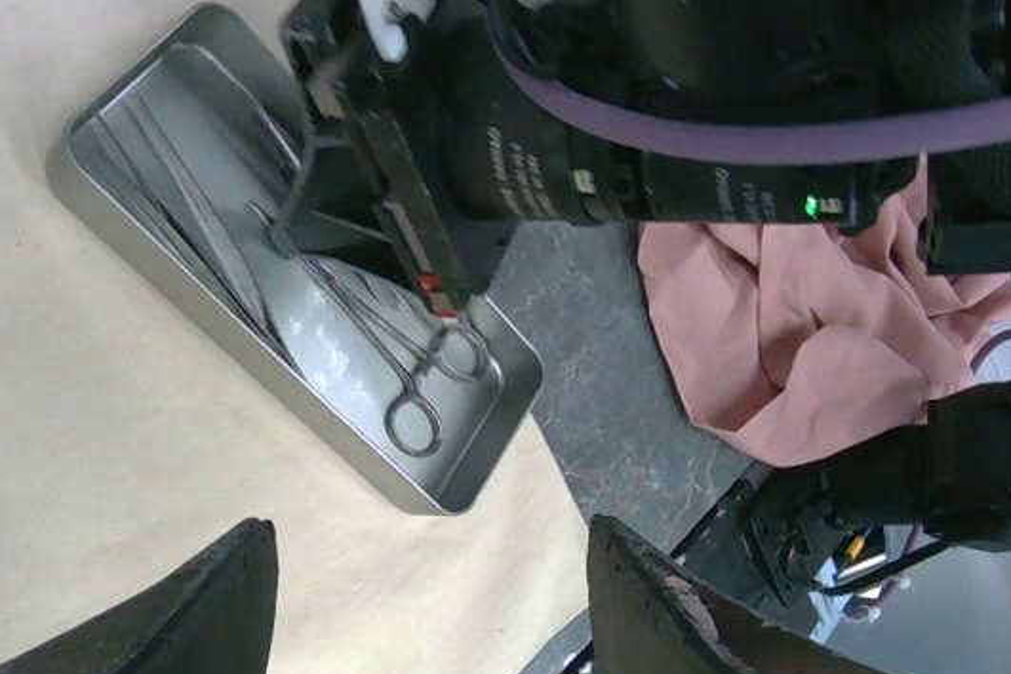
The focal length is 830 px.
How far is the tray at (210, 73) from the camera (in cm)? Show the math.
True span ≈ 20.7 cm
Edges: (122, 76), (487, 478)
Span in pixels = √((487 − 122)² + (478 − 76)²) = 543 px
Distance from the camera = focal length × true span / span in pixels = 830 × 20.7 / 543 = 31.6 cm
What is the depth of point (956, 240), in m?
0.174
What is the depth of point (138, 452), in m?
0.286
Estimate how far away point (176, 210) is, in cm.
30.0
